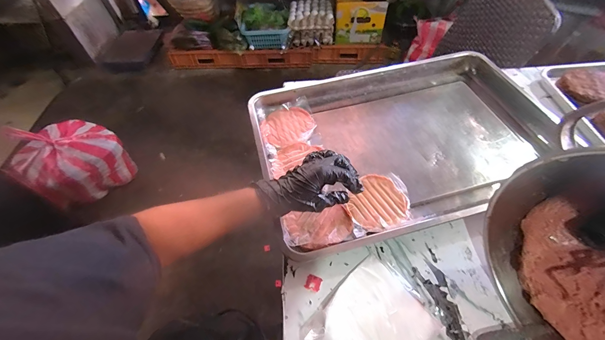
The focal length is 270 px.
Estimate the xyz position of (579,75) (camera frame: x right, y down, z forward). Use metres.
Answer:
(0.634, -0.216, 0.614)

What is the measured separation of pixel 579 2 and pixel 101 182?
8.602 ft

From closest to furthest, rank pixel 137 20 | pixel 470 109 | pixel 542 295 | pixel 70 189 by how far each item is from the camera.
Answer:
pixel 542 295 < pixel 470 109 < pixel 70 189 < pixel 137 20

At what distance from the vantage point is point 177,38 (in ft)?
6.093

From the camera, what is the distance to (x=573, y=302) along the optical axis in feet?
1.096

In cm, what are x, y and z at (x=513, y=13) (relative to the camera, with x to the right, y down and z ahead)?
(59.6, -44.0, 75.8)

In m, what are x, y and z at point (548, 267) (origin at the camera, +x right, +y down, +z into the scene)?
(0.325, 0.129, 0.354)

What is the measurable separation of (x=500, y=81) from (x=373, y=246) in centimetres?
53.3

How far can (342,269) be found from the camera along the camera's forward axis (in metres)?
0.431

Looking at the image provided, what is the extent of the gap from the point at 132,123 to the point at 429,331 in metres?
1.932

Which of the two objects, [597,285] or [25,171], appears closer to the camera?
[597,285]

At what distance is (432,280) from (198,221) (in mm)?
362

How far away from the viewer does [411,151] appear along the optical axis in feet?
1.838

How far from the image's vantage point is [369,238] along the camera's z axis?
41.4 centimetres

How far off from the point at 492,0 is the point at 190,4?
1.646 m

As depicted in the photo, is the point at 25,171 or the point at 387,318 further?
the point at 25,171

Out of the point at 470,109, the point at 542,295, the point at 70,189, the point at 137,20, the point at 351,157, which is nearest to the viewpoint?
the point at 542,295

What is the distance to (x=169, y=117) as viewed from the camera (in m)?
1.777

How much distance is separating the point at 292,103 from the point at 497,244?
0.475 meters

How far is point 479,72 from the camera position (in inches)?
26.27

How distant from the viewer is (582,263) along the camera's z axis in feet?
1.089

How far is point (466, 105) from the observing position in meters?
0.624

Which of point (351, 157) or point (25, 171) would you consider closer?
point (351, 157)
